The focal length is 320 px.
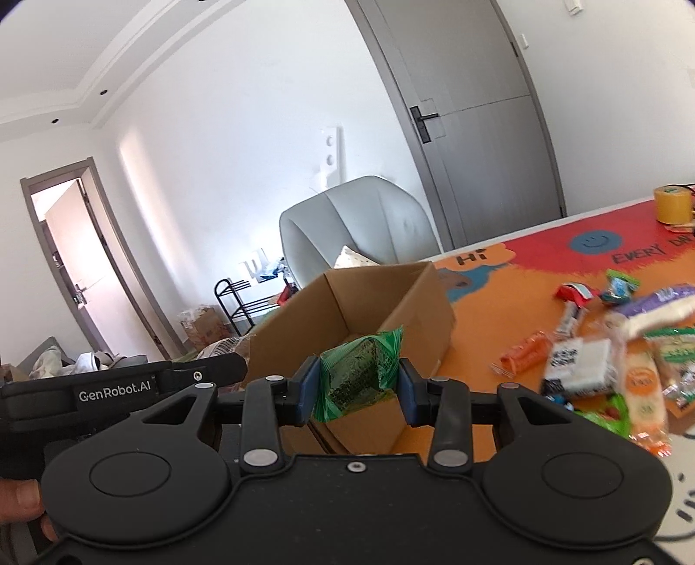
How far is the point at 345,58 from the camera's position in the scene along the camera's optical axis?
1.62 metres

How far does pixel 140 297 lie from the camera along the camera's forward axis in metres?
2.44

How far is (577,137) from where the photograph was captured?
4.060ft

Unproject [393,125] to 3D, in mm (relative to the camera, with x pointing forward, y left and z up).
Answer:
(1773, -220, 964)

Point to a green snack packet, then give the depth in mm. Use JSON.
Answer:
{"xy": [358, 373], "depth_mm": 125}

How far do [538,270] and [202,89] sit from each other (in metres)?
2.38

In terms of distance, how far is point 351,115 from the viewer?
1.78 m

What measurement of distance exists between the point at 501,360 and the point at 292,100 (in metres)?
2.03

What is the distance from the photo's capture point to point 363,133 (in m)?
1.82

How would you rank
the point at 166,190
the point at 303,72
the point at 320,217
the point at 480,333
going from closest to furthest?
the point at 480,333
the point at 320,217
the point at 303,72
the point at 166,190

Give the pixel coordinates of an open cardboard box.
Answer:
(391, 304)

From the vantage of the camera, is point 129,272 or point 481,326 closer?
point 481,326

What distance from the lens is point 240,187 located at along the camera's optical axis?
2.10 m

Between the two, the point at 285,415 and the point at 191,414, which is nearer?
the point at 191,414

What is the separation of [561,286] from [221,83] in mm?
2326

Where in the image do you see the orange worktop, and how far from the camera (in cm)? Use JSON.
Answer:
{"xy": [486, 330], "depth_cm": 35.3}

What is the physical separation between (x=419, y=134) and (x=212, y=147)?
1.42 meters

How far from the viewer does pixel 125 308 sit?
2474 millimetres

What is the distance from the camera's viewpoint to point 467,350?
1.101 feet

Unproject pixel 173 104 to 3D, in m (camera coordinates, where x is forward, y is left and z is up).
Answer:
(1.868, 1.381, 1.373)
